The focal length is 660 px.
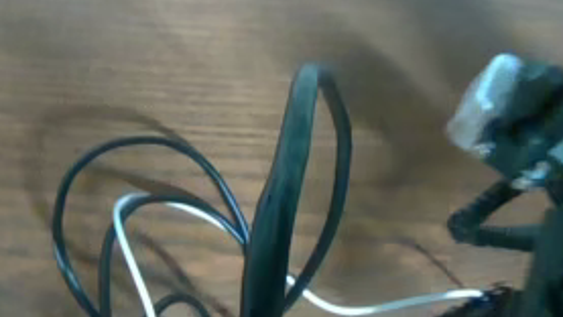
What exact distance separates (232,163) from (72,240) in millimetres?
106

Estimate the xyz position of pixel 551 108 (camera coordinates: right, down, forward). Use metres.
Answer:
(0.096, -0.018, 0.245)

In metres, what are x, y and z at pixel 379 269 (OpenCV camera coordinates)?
(0.058, 0.068, 0.410)

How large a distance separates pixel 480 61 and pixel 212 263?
274 mm

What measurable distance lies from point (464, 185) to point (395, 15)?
13.5 centimetres

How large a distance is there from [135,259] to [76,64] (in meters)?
0.118

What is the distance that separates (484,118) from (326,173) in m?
0.182

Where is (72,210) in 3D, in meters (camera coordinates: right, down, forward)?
(-0.111, 0.027, 0.342)

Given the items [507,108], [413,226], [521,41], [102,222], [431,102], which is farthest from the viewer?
[521,41]

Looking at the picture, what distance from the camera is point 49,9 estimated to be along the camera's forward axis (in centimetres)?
37.8

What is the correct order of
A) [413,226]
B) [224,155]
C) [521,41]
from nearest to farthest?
1. [224,155]
2. [413,226]
3. [521,41]

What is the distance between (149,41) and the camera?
15.71 inches

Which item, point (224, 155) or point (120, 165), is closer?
point (120, 165)

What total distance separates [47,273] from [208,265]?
87 millimetres

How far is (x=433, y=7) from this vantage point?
0.515 meters

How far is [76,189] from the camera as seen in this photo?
1.138 feet

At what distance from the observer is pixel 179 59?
40.3cm

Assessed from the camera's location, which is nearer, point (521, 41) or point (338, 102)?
point (338, 102)

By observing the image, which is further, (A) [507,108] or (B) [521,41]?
(B) [521,41]

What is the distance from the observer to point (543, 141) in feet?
0.779

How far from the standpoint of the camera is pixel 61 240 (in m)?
0.330

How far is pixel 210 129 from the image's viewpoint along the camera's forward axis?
0.395 m

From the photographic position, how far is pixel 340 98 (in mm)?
440
